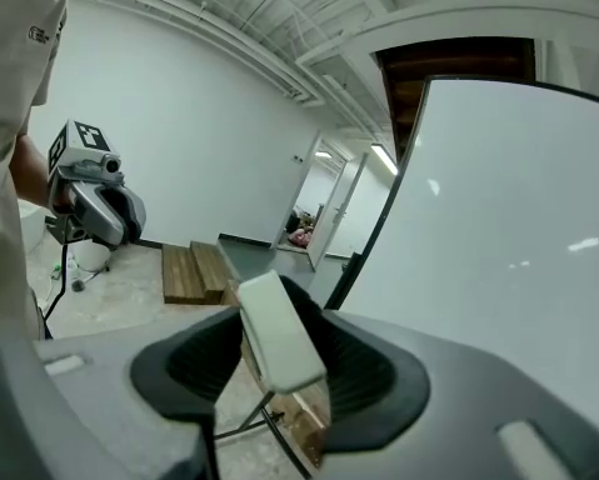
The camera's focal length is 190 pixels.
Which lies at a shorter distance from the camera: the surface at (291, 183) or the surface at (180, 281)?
surface at (180, 281)
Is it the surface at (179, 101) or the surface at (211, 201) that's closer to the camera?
surface at (179, 101)
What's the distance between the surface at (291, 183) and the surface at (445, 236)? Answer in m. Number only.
2.62
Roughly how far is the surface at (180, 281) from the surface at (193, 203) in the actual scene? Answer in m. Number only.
0.99
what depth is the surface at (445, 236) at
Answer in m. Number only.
0.36
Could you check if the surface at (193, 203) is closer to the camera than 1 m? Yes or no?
no
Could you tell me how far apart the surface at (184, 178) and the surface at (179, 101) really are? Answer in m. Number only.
0.88
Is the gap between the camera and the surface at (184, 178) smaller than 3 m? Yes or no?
yes
